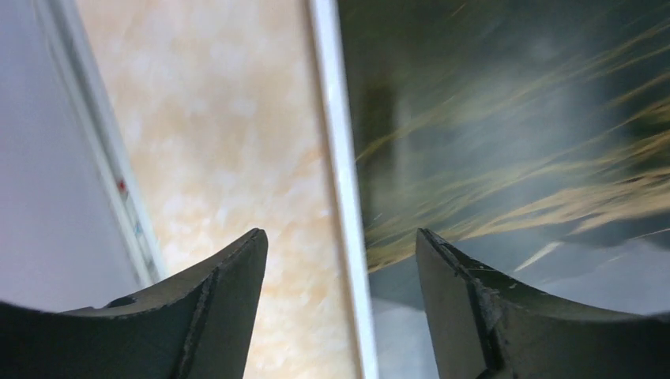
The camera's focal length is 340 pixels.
What's the depth of the spot at x=385, y=66 in this frame? Roughly is fine. Answer: approx. 22 centimetres
Which is further off, the spot at x=309, y=84 or the spot at x=423, y=349? Answer: the spot at x=423, y=349
Quick one: the spot at x=435, y=20 nearer the lens than the spot at x=210, y=187? (Y/N) Answer: Y
Give me the depth of the spot at x=47, y=272. Roughly is fine. Answer: approx. 22 centimetres
